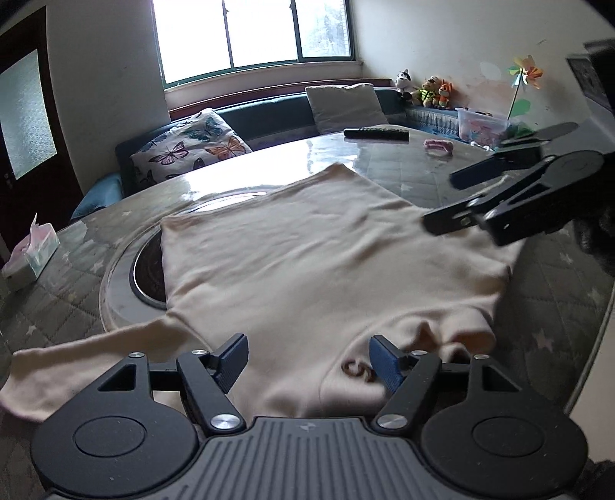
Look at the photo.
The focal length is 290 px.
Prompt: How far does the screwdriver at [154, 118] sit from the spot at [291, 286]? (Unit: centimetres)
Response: I can't find the screwdriver in this picture.

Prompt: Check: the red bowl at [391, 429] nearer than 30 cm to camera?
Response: The camera can't see the red bowl from here.

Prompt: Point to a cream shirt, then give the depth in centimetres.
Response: [308, 250], 27.4 cm

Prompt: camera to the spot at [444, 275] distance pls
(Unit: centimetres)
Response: 22.2 cm, roughly.

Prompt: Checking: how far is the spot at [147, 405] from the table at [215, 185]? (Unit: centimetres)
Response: About 46.4 cm apart.

